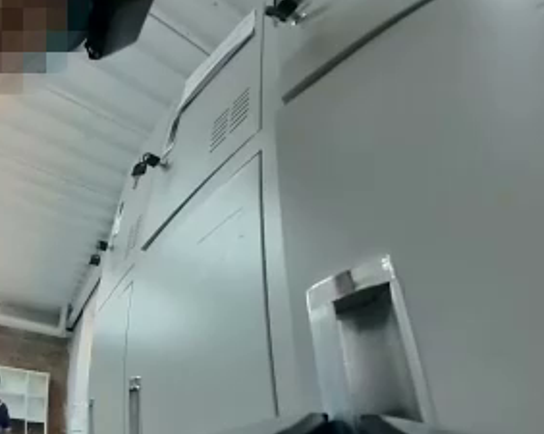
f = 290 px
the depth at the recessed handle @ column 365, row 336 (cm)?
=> It's about 11.0 centimetres away.
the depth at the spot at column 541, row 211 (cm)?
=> It's about 7.8 centimetres away.
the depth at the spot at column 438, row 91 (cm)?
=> It's about 13.6 centimetres away.
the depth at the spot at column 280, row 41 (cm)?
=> It's about 32.7 centimetres away.
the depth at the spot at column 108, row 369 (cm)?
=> It's about 40.5 centimetres away.
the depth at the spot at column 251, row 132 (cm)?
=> It's about 28.2 centimetres away.
